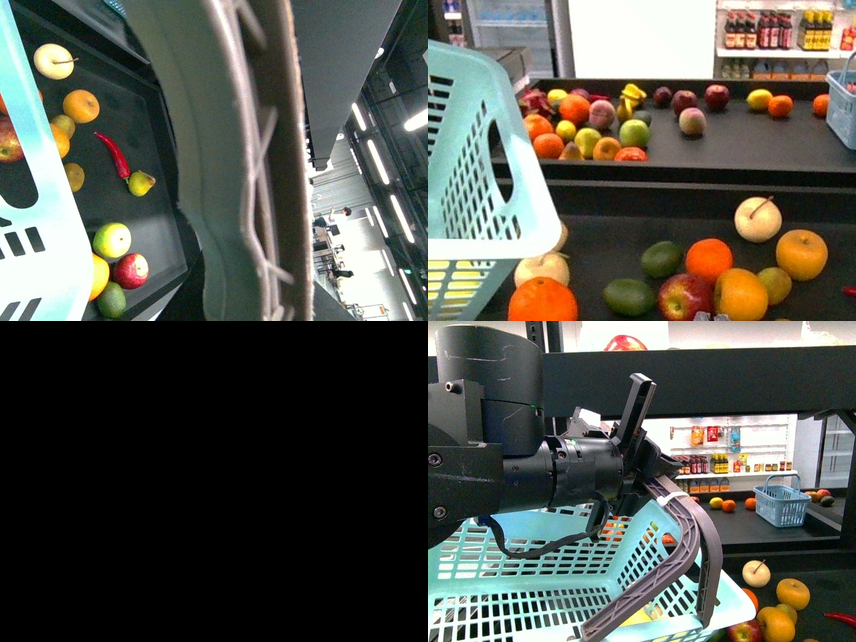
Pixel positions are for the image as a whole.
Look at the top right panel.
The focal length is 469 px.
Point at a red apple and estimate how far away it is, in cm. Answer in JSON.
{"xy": [686, 299], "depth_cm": 67.7}
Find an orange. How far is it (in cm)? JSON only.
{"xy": [543, 313], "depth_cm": 63.3}
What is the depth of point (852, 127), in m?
1.330
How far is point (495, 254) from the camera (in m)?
0.320
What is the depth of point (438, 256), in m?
0.297
